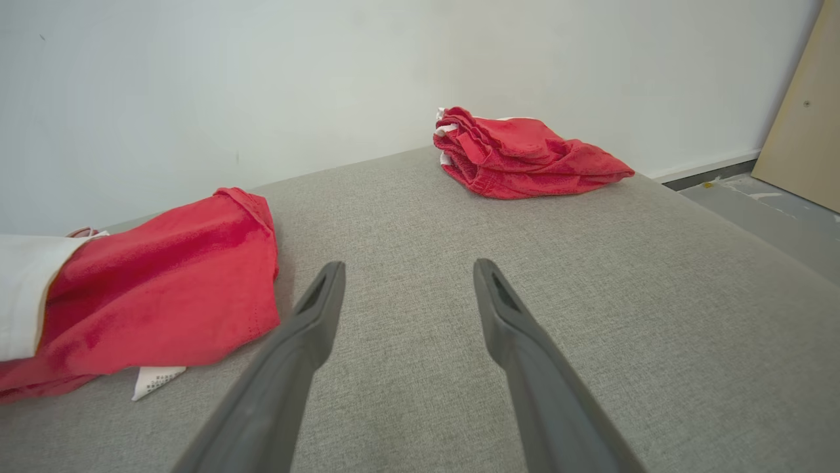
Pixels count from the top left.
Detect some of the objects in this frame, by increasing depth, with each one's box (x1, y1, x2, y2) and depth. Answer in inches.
1. red cloth: [0, 189, 279, 403], 8.2 in
2. red cloth: [434, 107, 635, 199], 10.8 in

